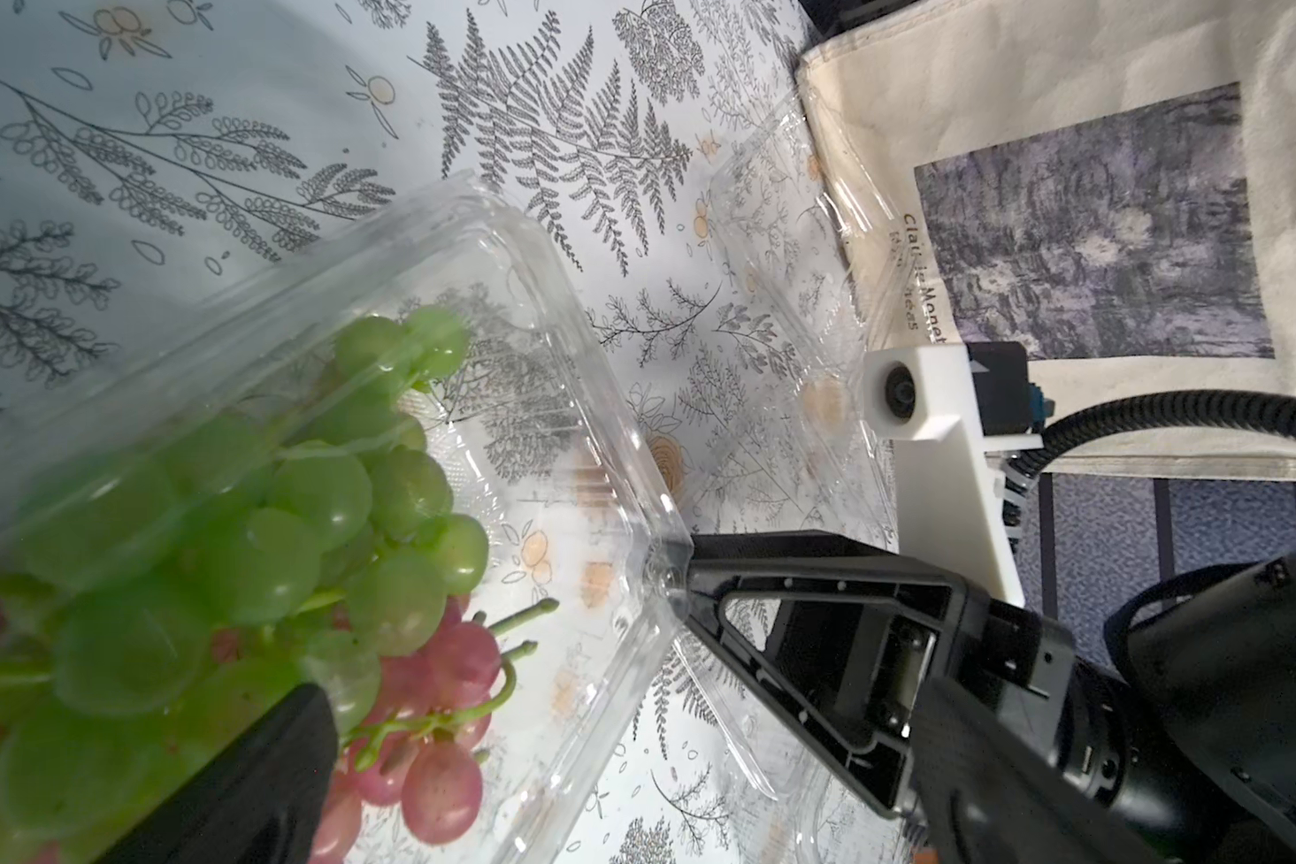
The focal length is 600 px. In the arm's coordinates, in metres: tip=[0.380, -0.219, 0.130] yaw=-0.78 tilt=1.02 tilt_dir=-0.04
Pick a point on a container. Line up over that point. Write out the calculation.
Container: at (537, 447)
Where the gripper would land: (311, 603)
Gap right in the image ≈ 0.080 m
Gap up in the image ≈ 0.041 m
Image right, in the arm's axes = (cos(yaw), sin(yaw)) = (cos(-0.78), sin(-0.78)) = (0.711, -0.703)
Image up, in the arm's axes = (-sin(yaw), cos(yaw)) = (0.703, 0.711)
Move = gap right * image right + gap up * image up = 0.080 * (0.711, -0.703) + 0.041 * (0.703, 0.711) = (0.086, -0.027) m
Goal = tip + move = (0.380, -0.219) + (0.086, -0.027) = (0.466, -0.246) m
Length of the move = sqrt(0.086^2 + (-0.027)^2) = 0.090 m
Lined up to begin with (within 0.02 m)? 0.090 >= 0.02, so no
